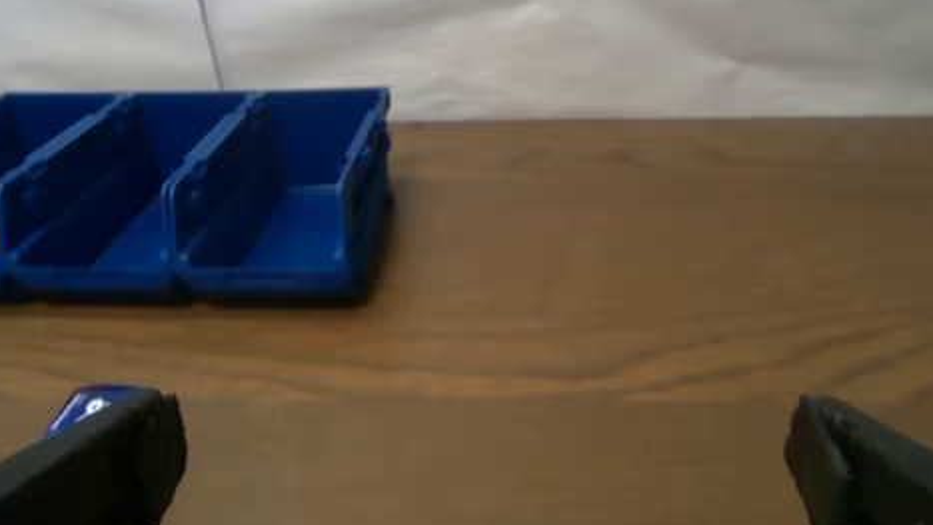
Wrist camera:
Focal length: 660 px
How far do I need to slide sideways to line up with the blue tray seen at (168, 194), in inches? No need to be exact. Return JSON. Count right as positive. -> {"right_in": -7}
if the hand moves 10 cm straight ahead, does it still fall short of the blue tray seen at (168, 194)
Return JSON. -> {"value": true}
